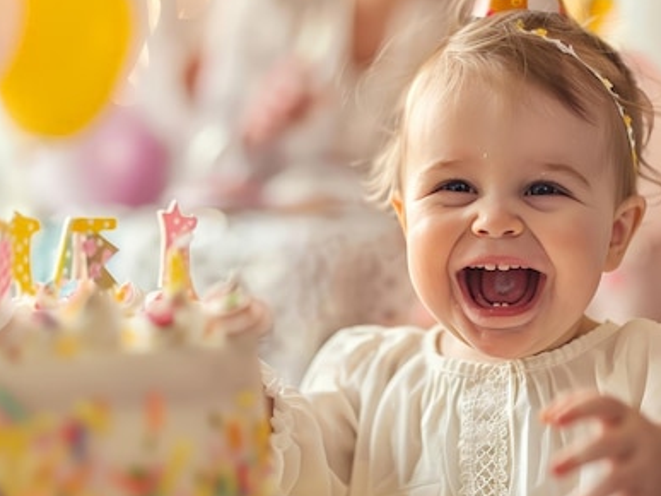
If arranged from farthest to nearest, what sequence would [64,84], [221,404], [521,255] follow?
[64,84]
[521,255]
[221,404]

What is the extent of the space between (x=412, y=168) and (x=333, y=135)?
6.85 ft

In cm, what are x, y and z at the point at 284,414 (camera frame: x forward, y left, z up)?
(126, 4, -16)

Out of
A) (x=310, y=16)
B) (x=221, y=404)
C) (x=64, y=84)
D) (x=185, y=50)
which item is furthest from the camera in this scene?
(x=185, y=50)

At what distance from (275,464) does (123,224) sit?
199 cm

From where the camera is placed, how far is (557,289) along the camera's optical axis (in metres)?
1.21

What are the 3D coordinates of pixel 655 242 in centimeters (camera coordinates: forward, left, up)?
(292, -71, 1)

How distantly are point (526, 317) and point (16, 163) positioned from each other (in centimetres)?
287

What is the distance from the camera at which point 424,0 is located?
3313 mm

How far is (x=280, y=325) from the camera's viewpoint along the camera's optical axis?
285 centimetres

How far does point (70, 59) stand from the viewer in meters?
2.72

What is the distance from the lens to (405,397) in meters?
1.34

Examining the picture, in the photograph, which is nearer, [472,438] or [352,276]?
[472,438]

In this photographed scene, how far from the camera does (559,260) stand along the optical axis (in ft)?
3.90

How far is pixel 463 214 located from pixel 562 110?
131mm

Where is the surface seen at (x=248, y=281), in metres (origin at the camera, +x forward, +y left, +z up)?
(2.86, 0.18, -0.07)

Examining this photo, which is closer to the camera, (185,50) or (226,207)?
(226,207)

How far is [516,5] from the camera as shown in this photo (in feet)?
4.44

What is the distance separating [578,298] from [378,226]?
1667 mm

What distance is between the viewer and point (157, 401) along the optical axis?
777 millimetres

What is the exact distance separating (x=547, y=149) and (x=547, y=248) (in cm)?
9

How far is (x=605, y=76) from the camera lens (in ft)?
4.14

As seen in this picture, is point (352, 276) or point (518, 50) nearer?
point (518, 50)
